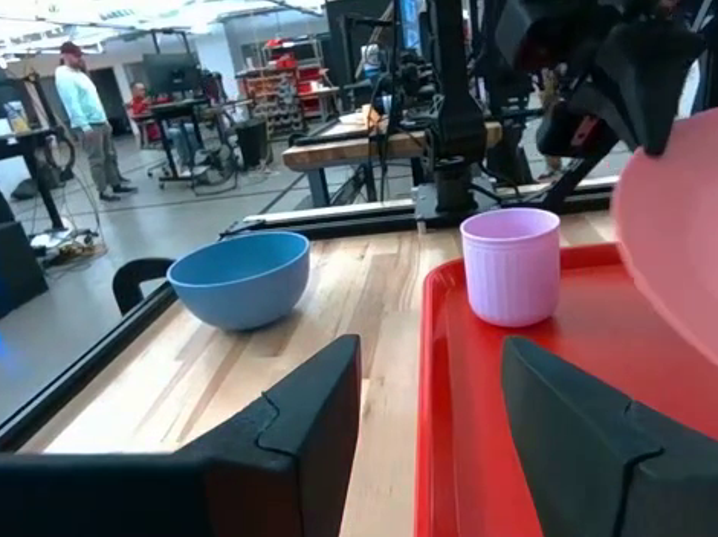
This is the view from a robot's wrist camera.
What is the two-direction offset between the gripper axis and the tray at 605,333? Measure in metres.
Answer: Move the gripper 0.172 metres to the right and 0.136 metres down.
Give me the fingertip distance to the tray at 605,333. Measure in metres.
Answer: Around 0.360 metres, I'd say.
